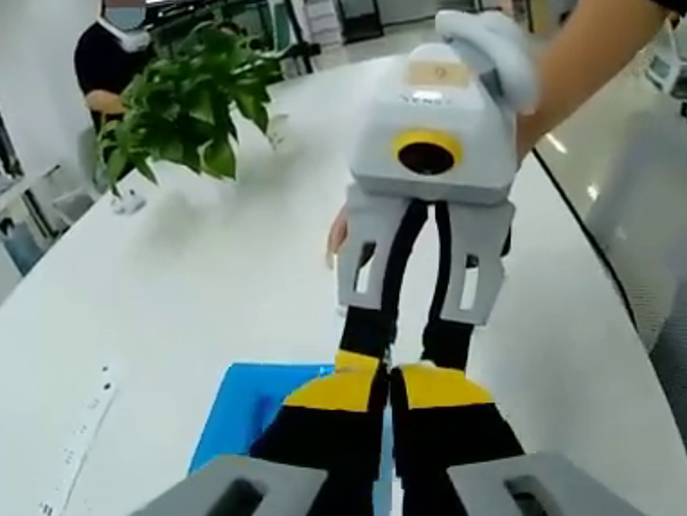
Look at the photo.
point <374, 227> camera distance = 0.191 m
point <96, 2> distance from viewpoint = 2.306 m
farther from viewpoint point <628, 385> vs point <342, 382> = Point <628, 385>
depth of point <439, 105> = 0.133 m
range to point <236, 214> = 0.675 m
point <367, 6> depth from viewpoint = 4.925 m
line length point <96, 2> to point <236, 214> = 3.407 m
